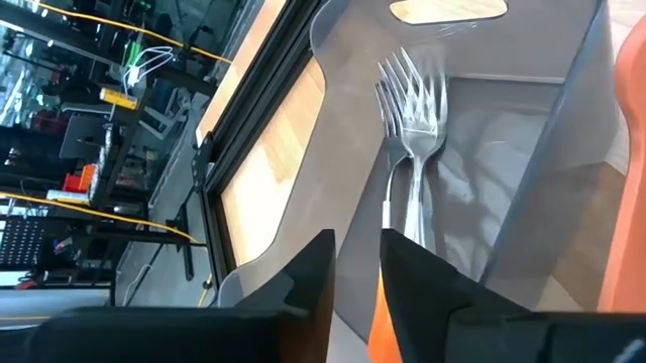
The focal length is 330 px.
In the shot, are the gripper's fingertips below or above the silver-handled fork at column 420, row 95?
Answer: Below
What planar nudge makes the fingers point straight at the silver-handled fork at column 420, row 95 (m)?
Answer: 0.047 to the right / 0.039 up
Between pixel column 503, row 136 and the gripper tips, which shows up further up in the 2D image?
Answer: Pixel column 503, row 136
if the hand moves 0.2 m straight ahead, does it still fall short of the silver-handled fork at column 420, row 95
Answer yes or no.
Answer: No
